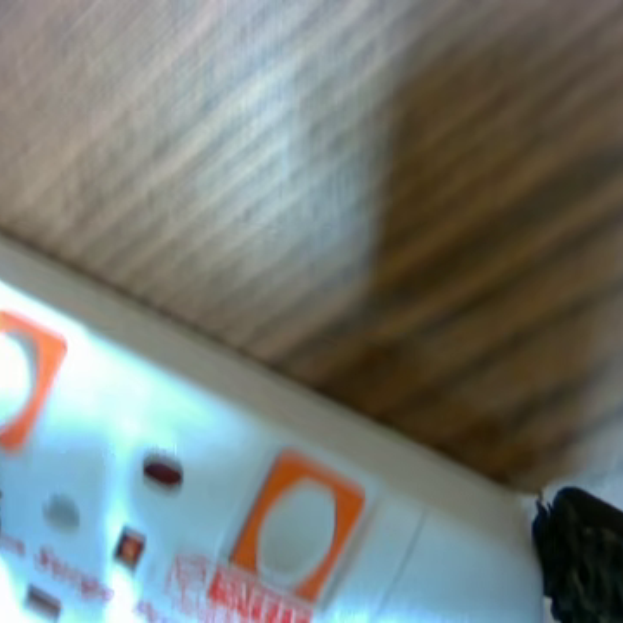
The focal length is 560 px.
What's the z-distance of the white power strip from the camera? Report lengths in cm. -> 8.9
Compute the lateral displacement of the white power strip from the center of the fingertips. Report lengths in cm. Count right as positive. -> -0.9
